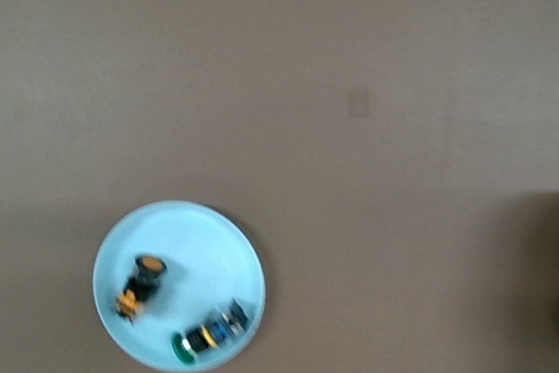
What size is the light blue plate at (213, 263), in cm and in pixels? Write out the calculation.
Physical span ≈ 18.5 cm
Opposite edges: (93, 286), (264, 286)
Span in pixels = 264 − 93 = 171 px
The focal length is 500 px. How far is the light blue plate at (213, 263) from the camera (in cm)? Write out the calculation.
Depth = focal length × physical span / span in pixels = 500 × 18.5 / 171 = 54.1 cm
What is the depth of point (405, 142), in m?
0.515
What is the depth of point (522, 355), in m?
0.531
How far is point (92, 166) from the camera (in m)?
0.536
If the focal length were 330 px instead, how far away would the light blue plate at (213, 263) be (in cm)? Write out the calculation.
Depth = focal length × physical span / span in pixels = 330 × 18.5 / 171 = 35.7 cm
